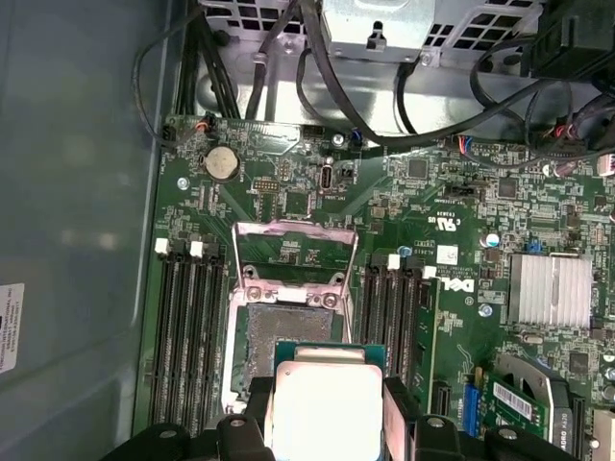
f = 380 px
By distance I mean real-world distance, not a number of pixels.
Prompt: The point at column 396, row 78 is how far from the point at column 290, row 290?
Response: 15.9 centimetres.

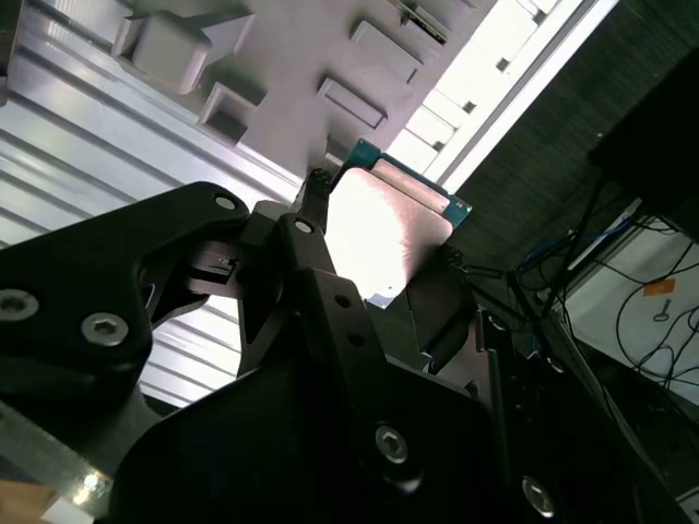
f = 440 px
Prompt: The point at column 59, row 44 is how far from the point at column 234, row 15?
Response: 15.6 centimetres.

